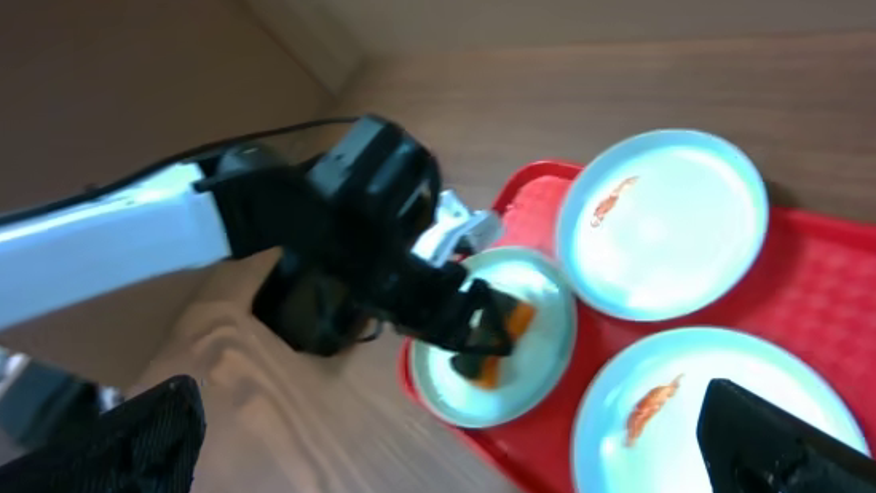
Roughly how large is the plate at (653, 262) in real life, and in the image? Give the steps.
True size ~ 18.1 cm
Opposite edges: (567, 275), (756, 173)
Size in the image = sqrt((756 - 567)**2 + (275 - 173)**2) = 215 px
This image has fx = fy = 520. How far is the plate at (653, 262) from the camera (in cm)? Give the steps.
Depth = focal length * true size / size in the image = 520 * 18.1 / 215 = 43.8 cm
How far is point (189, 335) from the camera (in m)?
0.86
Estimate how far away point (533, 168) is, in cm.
59.4
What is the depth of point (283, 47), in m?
0.98
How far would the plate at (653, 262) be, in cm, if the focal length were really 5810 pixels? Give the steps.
Depth = focal length * true size / size in the image = 5810 * 18.1 / 215 = 489.1 cm
